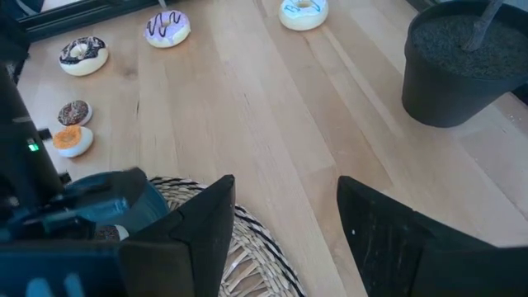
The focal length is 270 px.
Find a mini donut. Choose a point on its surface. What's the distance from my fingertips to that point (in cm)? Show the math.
Where the fingertips would meet: at (289, 194), depth ≈ 10.9 cm
Mini donut: at (303, 13), depth ≈ 44.2 cm
Forward = object depth - fingertip depth = 44.2 - 10.9 = 33.3 cm
Right of the fingertips ≈ 5.5 cm
Down from the fingertips ≈ -24.4 cm
Distance = √(forward² + right² + down²) = √(33.3² + 5.5² + (-24.4)²) = 41.6 cm
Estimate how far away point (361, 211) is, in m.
0.09
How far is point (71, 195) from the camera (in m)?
0.20
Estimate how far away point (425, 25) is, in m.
0.29
